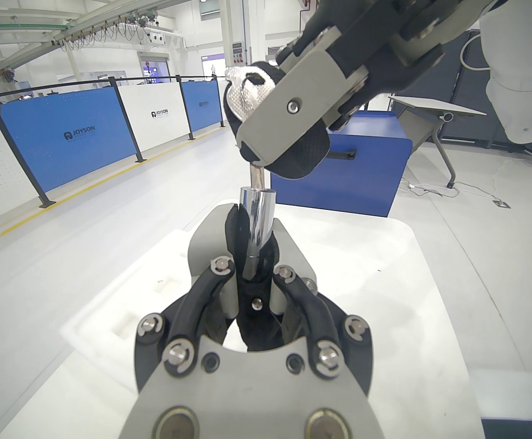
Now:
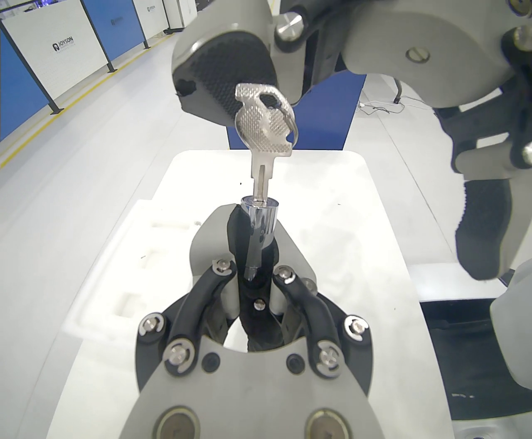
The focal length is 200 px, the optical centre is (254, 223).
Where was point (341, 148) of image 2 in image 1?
[385, 215]
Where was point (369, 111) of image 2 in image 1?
[420, 193]
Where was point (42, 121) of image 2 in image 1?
[126, 166]
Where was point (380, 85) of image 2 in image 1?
[432, 170]
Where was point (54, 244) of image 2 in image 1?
[96, 264]
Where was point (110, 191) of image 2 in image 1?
[160, 228]
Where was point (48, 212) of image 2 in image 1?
[103, 235]
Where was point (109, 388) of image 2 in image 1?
[75, 413]
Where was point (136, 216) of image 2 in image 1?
[168, 243]
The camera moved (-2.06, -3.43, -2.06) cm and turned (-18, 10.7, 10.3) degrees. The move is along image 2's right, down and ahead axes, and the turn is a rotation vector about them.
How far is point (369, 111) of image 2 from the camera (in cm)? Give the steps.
Match in image 1: (420, 193)
Lens distortion: too large to triangulate
Depth ≈ 202.1 cm
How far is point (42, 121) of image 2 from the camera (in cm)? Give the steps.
Match in image 1: (126, 166)
Lens distortion: too large to triangulate
Depth ≈ 237.7 cm
